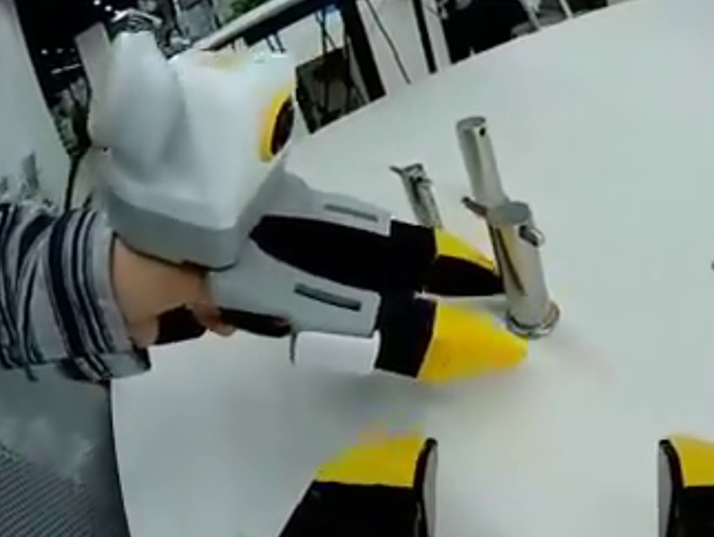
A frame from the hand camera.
The spot at (474,332) — depth in inches?
7.0
Give me the depth of the spot at (474,325). Measure in inches.
7.0
Depth to the spot at (617,436), please. Measure in inches.
6.0
